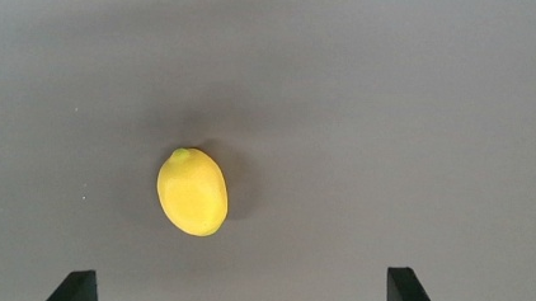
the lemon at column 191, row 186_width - 6.3 cm
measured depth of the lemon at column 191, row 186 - 45.1 cm
